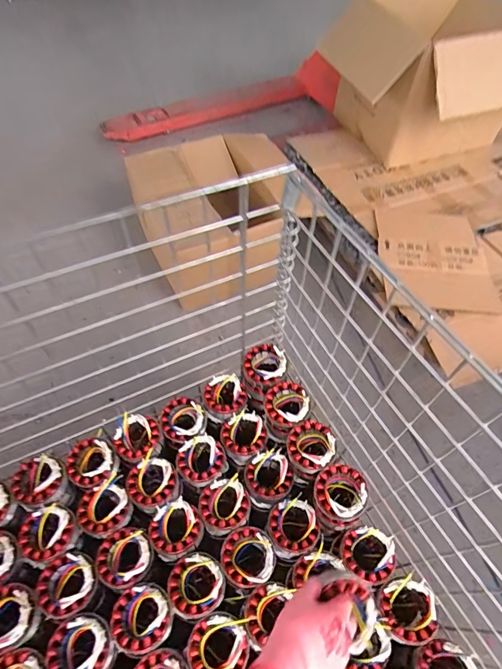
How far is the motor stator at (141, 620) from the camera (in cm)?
58.0
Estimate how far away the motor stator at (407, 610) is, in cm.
60.0
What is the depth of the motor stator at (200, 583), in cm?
60.9
